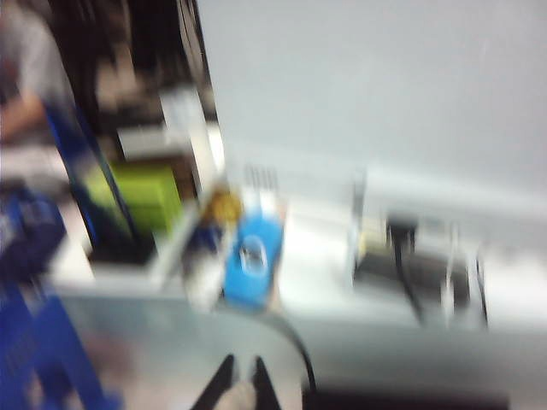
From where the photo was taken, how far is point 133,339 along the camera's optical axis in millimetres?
506

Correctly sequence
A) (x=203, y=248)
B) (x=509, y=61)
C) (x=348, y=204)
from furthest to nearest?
(x=203, y=248)
(x=348, y=204)
(x=509, y=61)

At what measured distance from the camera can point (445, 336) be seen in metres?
0.419

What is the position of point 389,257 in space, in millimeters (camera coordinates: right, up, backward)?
(148, -70, -529)

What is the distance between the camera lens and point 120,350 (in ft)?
1.724

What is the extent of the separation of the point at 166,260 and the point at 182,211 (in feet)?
0.408

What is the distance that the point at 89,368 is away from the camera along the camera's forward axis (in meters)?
0.519

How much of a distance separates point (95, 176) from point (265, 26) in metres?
0.322

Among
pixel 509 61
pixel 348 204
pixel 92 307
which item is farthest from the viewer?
pixel 348 204

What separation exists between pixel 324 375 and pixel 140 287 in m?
0.253

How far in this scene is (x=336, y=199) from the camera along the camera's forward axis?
57.6 cm

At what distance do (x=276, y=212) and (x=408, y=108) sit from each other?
0.872ft

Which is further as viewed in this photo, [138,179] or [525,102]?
[138,179]

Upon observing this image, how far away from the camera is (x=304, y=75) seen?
0.487 meters

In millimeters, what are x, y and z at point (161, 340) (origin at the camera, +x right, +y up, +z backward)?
(-152, -173, -500)

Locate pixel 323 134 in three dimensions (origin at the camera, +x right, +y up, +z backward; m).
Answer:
(0.058, 0.097, -0.525)

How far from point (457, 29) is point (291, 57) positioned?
187mm

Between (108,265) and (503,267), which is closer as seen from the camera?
(503,267)

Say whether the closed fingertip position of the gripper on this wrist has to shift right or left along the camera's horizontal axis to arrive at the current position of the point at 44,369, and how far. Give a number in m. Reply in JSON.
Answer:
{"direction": "left", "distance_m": 0.263}

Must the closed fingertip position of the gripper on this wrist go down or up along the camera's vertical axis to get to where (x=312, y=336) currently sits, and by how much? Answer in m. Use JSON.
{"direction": "down", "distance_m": 0.113}

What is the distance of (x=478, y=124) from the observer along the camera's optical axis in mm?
449

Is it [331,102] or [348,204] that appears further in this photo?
[348,204]

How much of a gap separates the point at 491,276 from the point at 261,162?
1.146 feet

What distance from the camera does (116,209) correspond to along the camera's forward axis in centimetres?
60.2

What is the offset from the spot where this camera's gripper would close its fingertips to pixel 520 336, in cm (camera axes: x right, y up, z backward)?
(25.9, -9.8, -31.1)

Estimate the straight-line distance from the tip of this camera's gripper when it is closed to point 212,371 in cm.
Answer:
47.9

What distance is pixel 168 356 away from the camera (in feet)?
1.706
